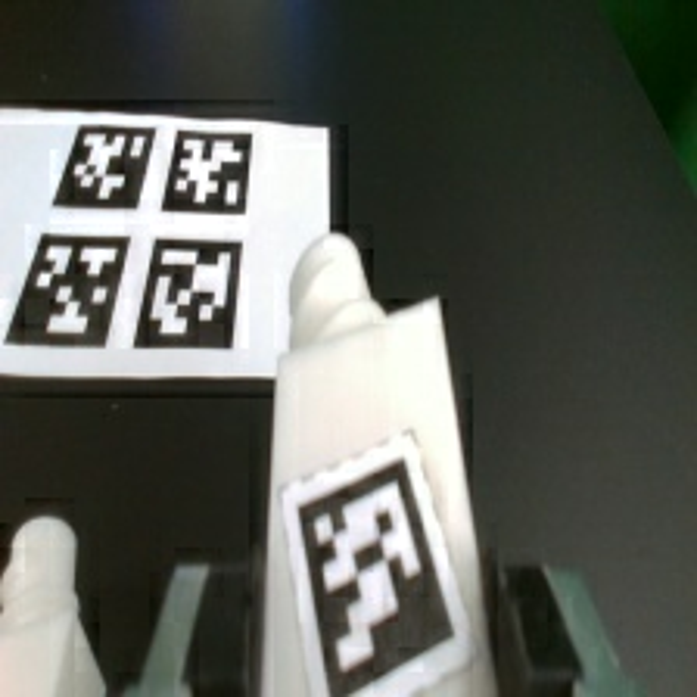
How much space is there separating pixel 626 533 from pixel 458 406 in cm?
8.0

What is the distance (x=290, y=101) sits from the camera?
1.152ft

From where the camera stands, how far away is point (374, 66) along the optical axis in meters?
0.378

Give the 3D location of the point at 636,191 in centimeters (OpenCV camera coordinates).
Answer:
(18.9, -5.7, 33.0)

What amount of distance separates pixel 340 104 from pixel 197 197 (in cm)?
11.2

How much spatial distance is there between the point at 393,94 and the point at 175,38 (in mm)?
168

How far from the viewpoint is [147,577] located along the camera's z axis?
0.199m

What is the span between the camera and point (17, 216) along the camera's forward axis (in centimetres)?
28.2

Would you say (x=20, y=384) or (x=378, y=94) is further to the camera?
(x=378, y=94)

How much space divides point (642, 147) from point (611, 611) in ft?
0.749

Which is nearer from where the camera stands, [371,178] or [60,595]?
[60,595]

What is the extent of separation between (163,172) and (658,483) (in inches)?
11.43

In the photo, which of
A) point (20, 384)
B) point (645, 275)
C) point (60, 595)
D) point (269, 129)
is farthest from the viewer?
point (269, 129)

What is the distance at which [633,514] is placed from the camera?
0.738 feet

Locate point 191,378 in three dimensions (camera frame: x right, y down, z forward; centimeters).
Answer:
(-8.0, 1.0, 24.2)

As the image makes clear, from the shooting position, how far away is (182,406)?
0.769 feet

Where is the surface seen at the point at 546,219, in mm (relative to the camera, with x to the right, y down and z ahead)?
(122, -44, 312)

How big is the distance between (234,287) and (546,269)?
181mm

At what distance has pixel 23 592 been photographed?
162 mm

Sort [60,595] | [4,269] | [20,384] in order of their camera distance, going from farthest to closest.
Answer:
[4,269] > [20,384] > [60,595]

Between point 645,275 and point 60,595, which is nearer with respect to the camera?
point 60,595

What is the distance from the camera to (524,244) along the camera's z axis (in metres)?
0.301

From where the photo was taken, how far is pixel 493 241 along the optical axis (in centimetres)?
30.0
